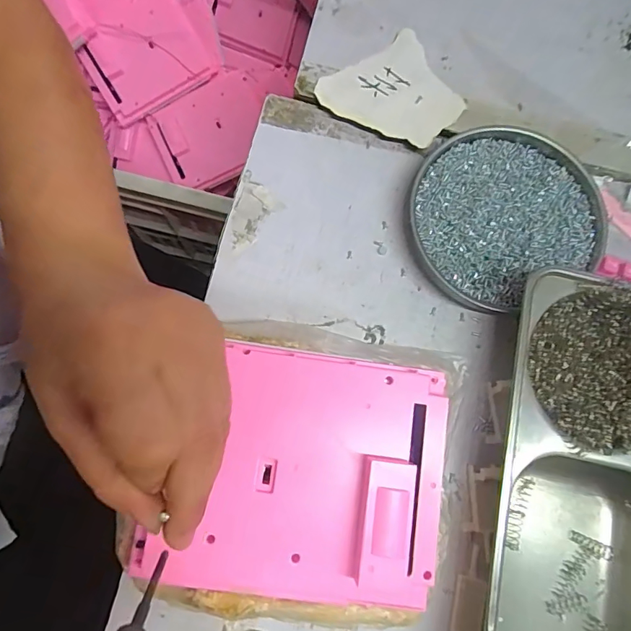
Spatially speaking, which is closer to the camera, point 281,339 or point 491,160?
point 281,339

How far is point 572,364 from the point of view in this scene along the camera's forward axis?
28.4 centimetres

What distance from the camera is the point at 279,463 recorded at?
24.3 centimetres

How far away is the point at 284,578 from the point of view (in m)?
0.232

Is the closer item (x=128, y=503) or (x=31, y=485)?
(x=128, y=503)

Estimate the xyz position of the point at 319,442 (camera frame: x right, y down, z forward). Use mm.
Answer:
(2, 68, 245)

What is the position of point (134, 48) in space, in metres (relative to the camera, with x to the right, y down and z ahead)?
(-0.249, -0.367, 0.627)

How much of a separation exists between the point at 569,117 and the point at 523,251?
0.389ft

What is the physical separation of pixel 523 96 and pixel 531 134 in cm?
4.2

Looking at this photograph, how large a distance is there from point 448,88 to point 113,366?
13.16 inches

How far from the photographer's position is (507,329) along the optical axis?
0.324 metres

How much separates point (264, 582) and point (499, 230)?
0.897 feet

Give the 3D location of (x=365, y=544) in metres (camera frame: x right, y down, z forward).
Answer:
(0.025, 0.113, 0.225)

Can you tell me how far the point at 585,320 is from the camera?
291mm

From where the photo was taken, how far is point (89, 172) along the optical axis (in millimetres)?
239

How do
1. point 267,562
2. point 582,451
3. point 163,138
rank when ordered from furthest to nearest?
point 163,138, point 582,451, point 267,562

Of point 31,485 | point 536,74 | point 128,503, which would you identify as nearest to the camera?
point 128,503

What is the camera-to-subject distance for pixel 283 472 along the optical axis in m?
0.243

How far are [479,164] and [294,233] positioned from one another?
14.7 cm

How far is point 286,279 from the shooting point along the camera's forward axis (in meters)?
0.325

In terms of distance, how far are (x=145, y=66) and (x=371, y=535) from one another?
0.667 meters

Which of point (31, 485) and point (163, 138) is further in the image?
point (163, 138)

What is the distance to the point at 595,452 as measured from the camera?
0.890 ft
